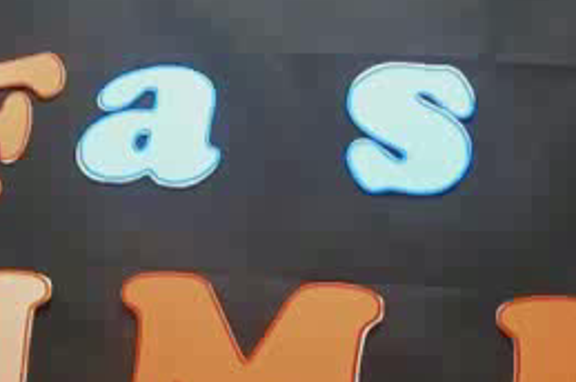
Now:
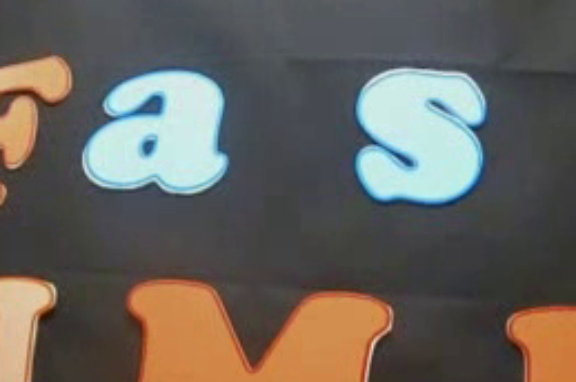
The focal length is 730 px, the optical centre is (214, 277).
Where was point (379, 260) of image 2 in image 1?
[370, 252]
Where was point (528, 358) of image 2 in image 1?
[518, 348]
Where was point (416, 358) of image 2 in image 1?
[408, 348]
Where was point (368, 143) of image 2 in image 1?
[358, 136]
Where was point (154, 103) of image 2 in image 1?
[147, 98]
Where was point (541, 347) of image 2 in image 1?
[531, 337]
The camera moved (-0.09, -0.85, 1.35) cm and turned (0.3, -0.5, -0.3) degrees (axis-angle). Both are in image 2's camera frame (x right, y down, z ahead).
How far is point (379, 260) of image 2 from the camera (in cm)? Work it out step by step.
Match in image 1: (370, 252)
Lens distortion: small
With the camera's turn undone = (370, 252) rotated by (-0.3, 0.5, 0.3) degrees = (377, 257)
Shift in y = 257 - 260 = -3 px, too small to triangulate
Depth by eye ≈ 102.1 cm
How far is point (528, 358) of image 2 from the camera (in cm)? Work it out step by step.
Match in image 1: (518, 348)
Lens distortion: too large to triangulate
Depth by eye ≈ 92.9 cm
